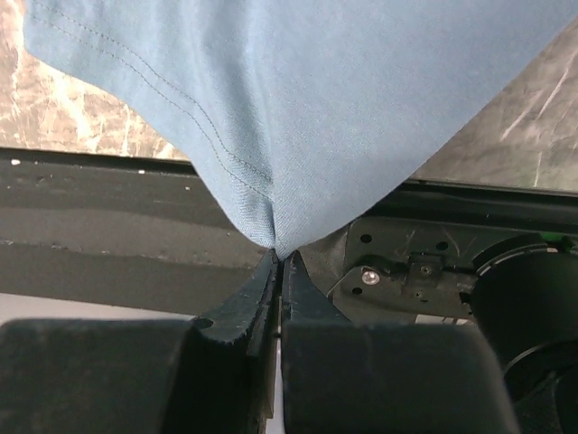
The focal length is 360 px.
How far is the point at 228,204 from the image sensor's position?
162 mm

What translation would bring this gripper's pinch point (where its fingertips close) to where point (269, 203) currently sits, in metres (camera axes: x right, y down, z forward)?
(-0.006, -0.023, 0.004)

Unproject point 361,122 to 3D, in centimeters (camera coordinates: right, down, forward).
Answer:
(2.8, -3.9, 15.1)

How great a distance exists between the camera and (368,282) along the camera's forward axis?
0.21 m

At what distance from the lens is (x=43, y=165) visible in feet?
0.67

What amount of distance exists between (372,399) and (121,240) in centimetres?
23.1

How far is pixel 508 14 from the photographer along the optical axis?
131 mm

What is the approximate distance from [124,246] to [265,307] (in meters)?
0.18

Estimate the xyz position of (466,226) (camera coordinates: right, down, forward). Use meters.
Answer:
(0.088, 0.006, 0.182)

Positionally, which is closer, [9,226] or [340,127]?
[340,127]

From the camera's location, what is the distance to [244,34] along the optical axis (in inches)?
5.84

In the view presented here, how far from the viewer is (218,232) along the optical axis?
0.21 meters

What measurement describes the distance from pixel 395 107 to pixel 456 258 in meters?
0.10

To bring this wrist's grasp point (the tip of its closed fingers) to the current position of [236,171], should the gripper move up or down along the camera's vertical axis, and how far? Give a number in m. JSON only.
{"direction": "up", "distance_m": 0.038}

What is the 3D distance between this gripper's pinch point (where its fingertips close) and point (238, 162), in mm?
47

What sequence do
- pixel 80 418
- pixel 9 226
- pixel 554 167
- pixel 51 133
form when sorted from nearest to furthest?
pixel 80 418 → pixel 554 167 → pixel 51 133 → pixel 9 226

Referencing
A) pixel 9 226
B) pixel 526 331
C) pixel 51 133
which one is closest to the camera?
pixel 526 331

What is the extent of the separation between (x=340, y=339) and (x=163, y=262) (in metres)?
0.22

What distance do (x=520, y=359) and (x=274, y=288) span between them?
11.7 cm

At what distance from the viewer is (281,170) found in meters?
0.15

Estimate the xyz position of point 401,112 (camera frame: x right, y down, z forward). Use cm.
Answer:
(4.4, -4.3, 14.8)

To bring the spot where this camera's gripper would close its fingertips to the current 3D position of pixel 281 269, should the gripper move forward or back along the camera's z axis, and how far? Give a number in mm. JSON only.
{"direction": "back", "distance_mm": 30}

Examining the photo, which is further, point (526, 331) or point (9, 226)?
point (9, 226)

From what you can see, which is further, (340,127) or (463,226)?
(463,226)

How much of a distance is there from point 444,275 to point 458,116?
95 mm

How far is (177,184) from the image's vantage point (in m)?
0.20

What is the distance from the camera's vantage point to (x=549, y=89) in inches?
5.81
